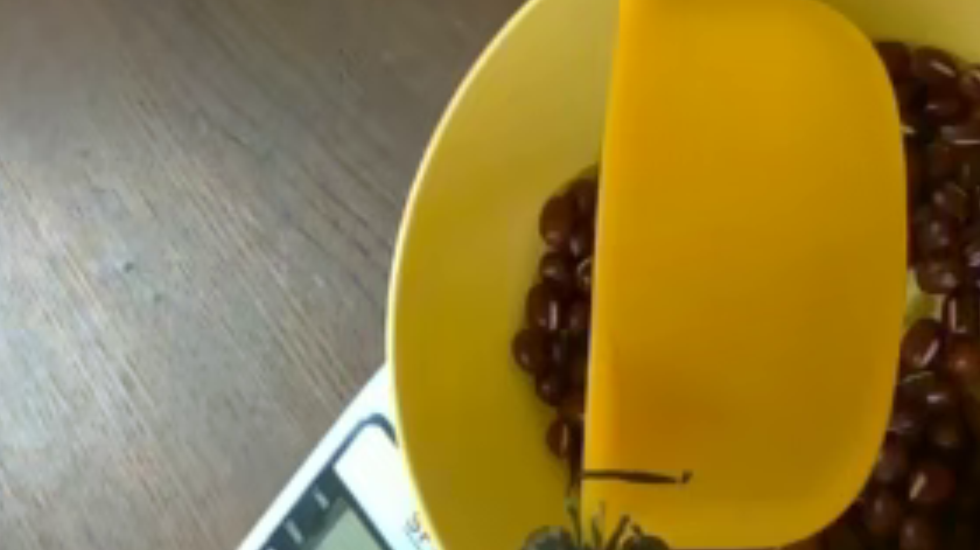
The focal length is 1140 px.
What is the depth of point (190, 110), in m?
0.311
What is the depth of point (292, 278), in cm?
28.4
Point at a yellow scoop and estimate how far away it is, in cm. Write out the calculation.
Position in the image: (747, 299)
Endpoints: (595, 260), (906, 278)
Size in the image = sqrt((906 - 595)^2 + (278 - 260)^2) = 312 px
Physical size ≈ 3.2 cm
Depth = focal length * physical size / size in the image = 1140 * 3.2 / 312 = 11.7 cm
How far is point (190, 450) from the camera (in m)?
0.284
